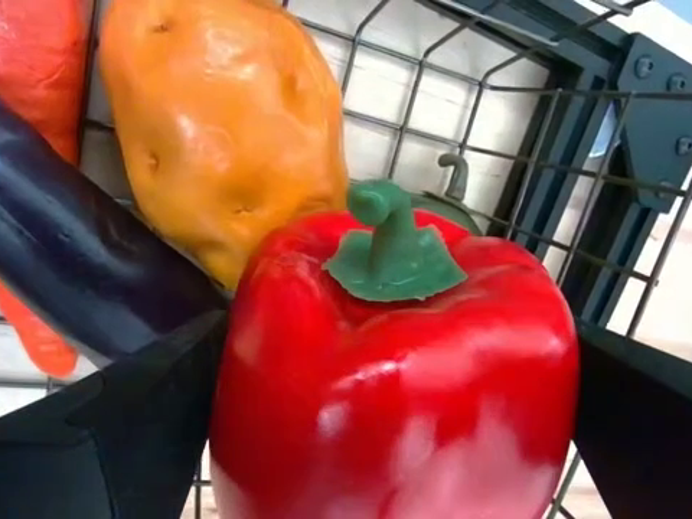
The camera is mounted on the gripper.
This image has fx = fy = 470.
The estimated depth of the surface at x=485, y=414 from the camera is 0.075 m.
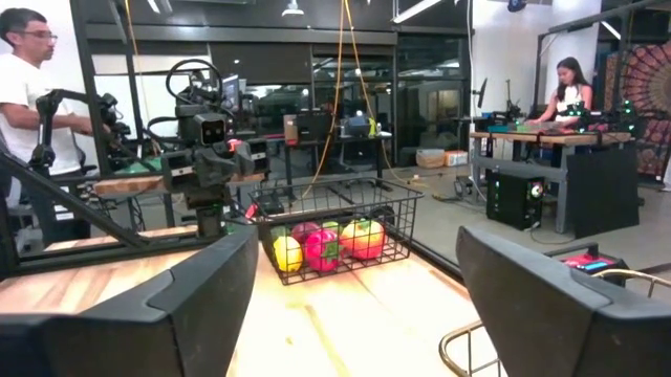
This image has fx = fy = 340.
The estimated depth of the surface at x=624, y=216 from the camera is 3.014 m.
